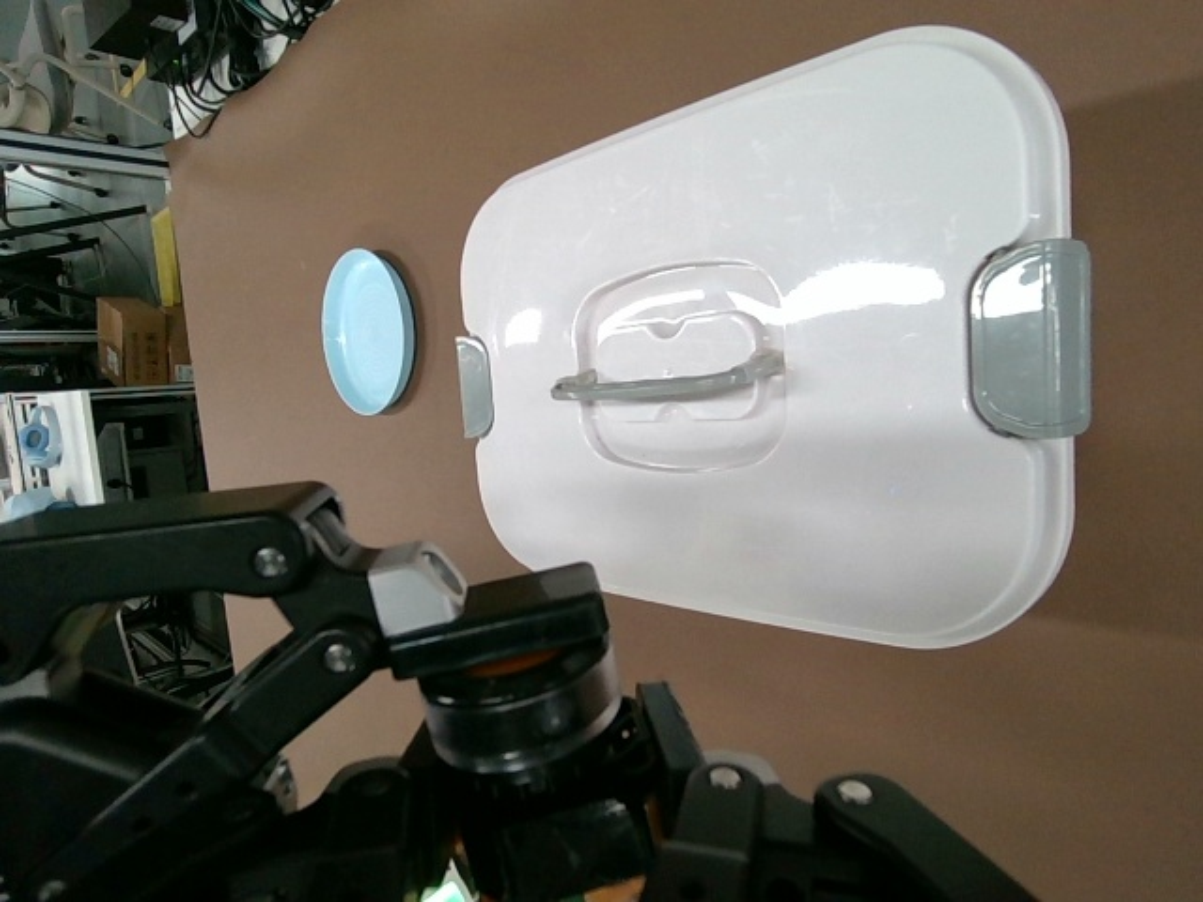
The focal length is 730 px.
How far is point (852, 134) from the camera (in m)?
0.275
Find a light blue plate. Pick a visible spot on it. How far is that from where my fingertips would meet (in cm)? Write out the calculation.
Where the fingertips would meet: pixel (558, 718), depth ≈ 16.4 cm
Light blue plate: pixel (369, 339), depth ≈ 82.3 cm
Ahead = object depth − fingertip depth = 82.3 − 16.4 = 65.9 cm
Right of the fingertips ≈ -25.7 cm
Down from the fingertips ≈ -19.0 cm
Total distance = √(ahead² + right² + down²) = √(65.9² + (-25.7)² + (-19.0)²) = 73.2 cm
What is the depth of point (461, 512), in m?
0.761
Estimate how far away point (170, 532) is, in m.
0.106
